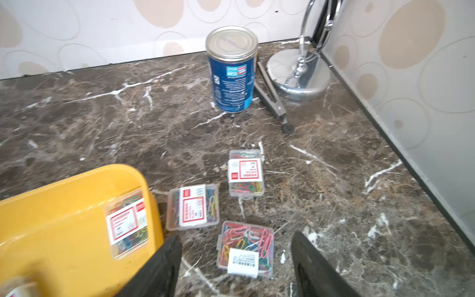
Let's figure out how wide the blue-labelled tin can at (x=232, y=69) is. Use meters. 0.074 meters
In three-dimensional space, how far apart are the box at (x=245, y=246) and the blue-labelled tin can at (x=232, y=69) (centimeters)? 23.4 centimeters
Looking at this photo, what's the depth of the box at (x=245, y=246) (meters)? 0.208 meters
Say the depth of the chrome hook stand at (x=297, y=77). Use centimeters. 36.2 centimeters
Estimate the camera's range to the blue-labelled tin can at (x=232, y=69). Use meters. 0.257 meters
